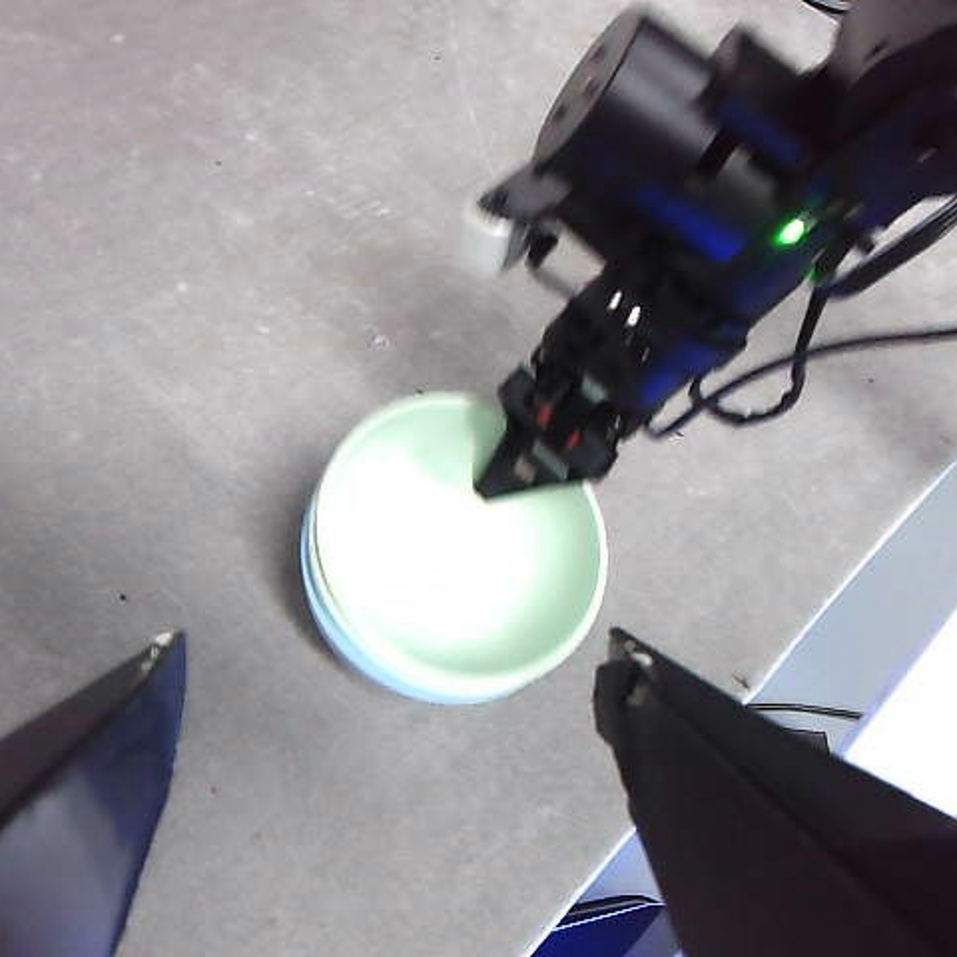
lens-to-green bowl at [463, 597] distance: 441 mm
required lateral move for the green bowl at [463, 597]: right
